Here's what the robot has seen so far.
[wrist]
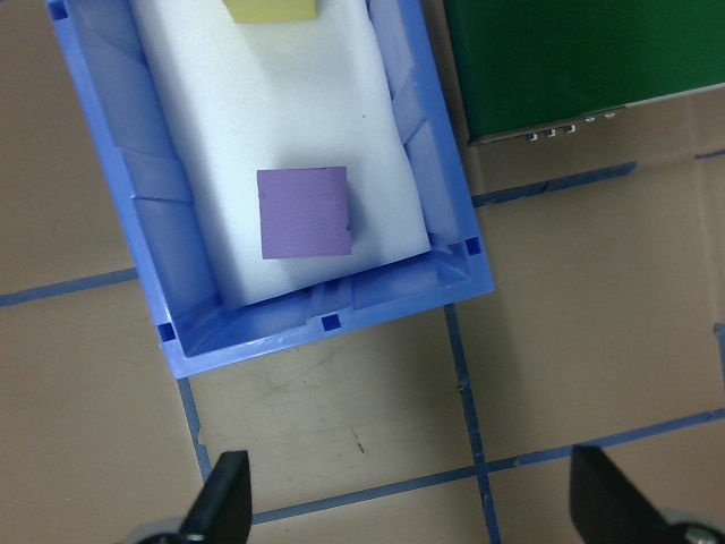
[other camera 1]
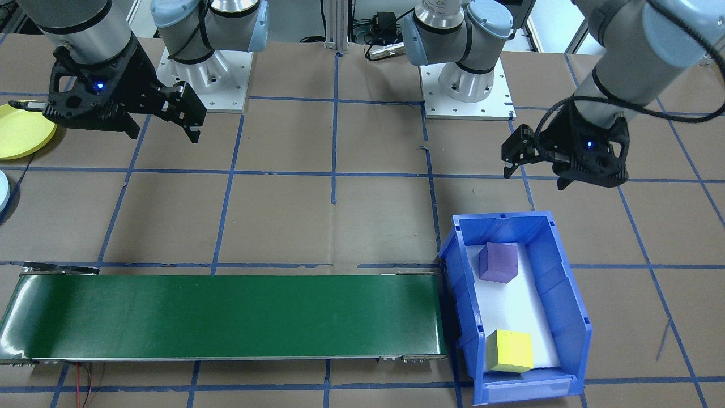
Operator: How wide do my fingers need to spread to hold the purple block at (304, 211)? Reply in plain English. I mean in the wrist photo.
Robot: Probably around 6.0 cm.
